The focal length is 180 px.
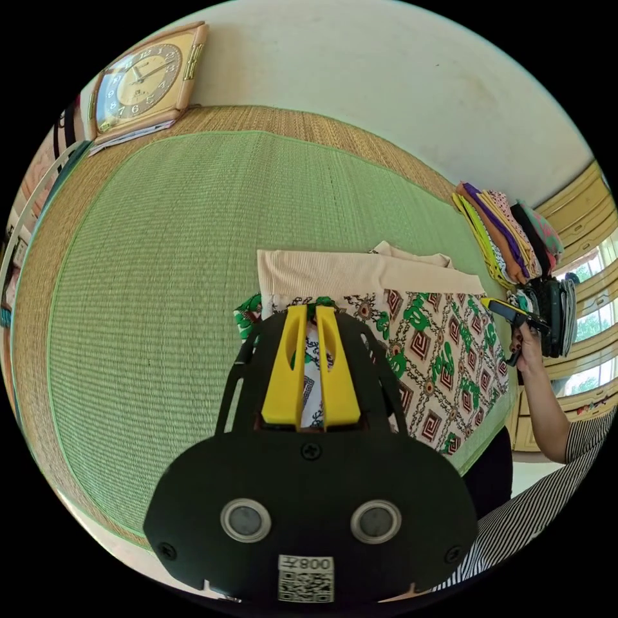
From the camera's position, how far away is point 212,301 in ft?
0.70

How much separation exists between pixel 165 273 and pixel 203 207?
0.416 ft

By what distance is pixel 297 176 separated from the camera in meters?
0.31

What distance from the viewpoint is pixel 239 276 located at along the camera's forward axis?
0.23m

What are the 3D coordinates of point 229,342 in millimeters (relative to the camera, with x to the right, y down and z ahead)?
(-100, 33, 207)

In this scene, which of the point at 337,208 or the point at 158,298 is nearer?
the point at 158,298

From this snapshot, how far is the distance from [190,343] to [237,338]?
0.06 metres

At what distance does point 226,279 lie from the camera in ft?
0.73

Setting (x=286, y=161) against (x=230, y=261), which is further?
(x=286, y=161)

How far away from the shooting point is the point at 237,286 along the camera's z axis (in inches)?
8.91

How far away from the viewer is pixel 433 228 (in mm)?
437

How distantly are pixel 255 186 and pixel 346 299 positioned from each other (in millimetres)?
264

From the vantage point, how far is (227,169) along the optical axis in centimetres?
26.6

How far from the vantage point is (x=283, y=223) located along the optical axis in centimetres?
27.2

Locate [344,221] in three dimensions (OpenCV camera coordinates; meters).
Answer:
(0.061, -0.175, 0.314)

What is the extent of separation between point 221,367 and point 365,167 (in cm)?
59.2

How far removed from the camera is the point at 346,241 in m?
0.30

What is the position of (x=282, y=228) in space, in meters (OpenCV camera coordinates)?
(-0.047, -0.138, 0.269)

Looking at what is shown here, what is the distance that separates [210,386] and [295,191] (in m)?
0.35

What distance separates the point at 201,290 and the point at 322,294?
0.524ft
